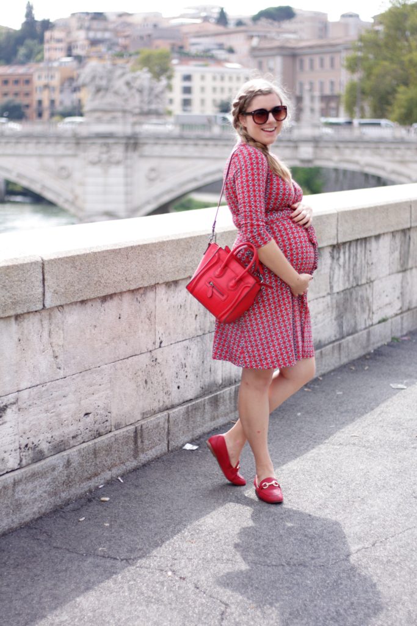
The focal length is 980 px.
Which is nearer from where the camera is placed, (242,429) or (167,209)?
(242,429)

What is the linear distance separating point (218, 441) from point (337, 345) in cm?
197

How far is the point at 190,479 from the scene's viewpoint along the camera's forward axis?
357 cm

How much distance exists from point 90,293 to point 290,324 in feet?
2.28

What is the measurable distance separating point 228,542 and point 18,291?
3.31ft

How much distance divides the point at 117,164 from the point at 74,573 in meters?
47.1

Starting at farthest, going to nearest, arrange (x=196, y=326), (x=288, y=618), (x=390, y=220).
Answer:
(x=390, y=220) → (x=196, y=326) → (x=288, y=618)

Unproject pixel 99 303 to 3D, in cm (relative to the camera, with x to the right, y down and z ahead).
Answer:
(-38, -3, 346)

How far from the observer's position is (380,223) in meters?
5.59

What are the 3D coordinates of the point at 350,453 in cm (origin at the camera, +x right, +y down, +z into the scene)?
(55, 55, 383)

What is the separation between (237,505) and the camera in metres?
3.31

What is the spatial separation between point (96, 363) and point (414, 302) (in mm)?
3391

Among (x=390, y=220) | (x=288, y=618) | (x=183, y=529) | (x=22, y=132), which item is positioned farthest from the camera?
(x=22, y=132)

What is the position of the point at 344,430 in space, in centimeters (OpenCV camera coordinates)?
(57, 49, 412)

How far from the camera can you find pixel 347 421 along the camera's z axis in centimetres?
425

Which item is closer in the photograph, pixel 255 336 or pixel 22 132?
pixel 255 336

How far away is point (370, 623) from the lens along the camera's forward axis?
2533mm

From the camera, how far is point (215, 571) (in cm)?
281

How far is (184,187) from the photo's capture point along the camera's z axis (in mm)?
48312

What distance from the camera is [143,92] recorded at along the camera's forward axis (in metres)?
53.3

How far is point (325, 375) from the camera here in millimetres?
5109

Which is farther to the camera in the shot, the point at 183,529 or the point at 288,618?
the point at 183,529

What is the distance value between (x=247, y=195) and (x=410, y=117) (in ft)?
148
